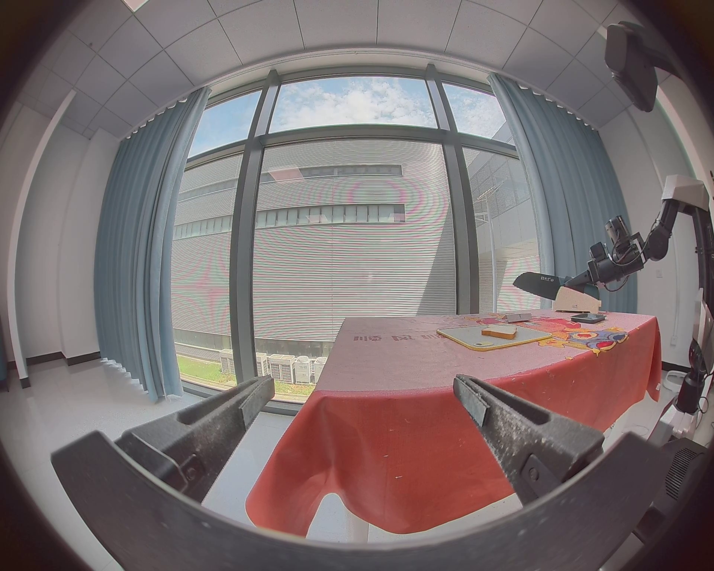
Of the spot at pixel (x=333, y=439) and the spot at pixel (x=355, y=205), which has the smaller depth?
spot at pixel (x=333, y=439)
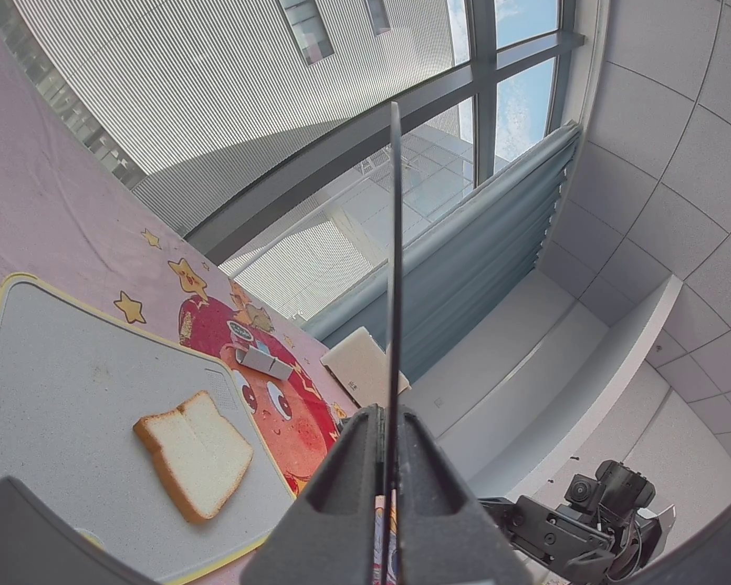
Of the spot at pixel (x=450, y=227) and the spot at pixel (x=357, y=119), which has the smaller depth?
spot at pixel (x=357, y=119)
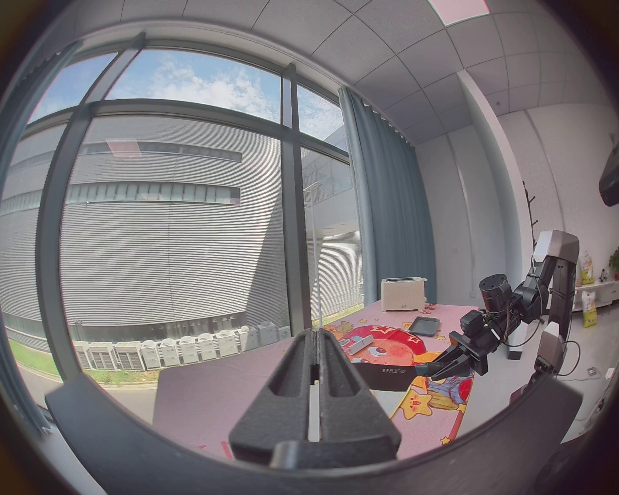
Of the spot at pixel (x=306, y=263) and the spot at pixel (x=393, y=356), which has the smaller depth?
spot at pixel (x=393, y=356)
